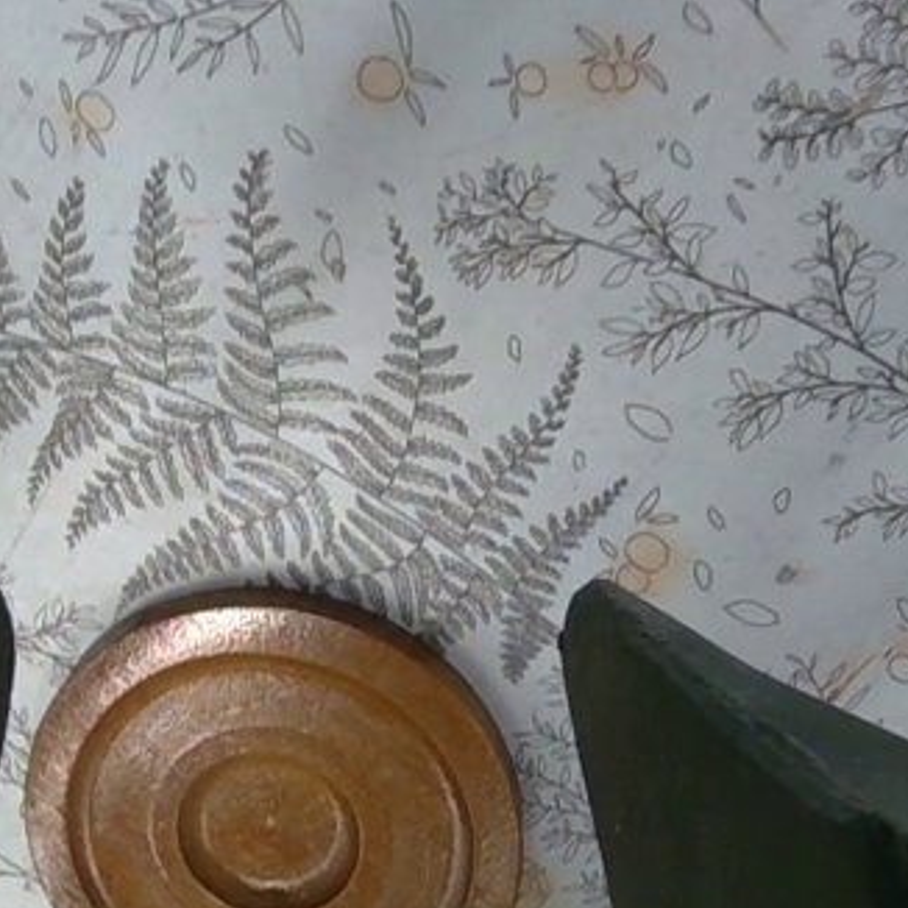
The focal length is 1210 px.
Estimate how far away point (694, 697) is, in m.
0.102
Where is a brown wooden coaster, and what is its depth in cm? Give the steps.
Location: (268, 770)
Opposite edges: (29, 818), (516, 818)
Size in pixels = 516 − 29 = 487 px
Real size ≈ 10.8 cm
Depth = focal length × real size ÷ size in pixels = 1210 × 10.8 ÷ 487 = 26.8 cm
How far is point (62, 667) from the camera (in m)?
0.271
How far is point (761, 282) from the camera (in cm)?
22.5
